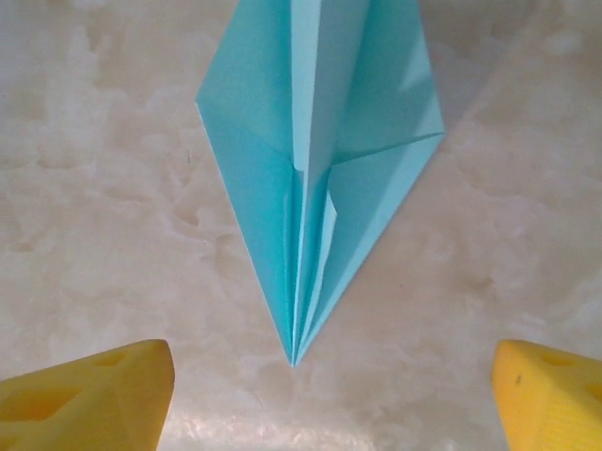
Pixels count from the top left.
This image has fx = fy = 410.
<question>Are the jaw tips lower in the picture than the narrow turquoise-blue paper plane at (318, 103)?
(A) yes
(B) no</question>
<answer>A</answer>
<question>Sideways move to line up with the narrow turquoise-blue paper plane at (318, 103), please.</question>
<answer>left: 0.5 cm</answer>
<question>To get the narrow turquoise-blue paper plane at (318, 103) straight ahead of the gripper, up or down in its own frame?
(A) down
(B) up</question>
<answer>B</answer>
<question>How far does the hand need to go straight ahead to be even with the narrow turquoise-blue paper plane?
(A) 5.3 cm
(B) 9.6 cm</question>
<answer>B</answer>
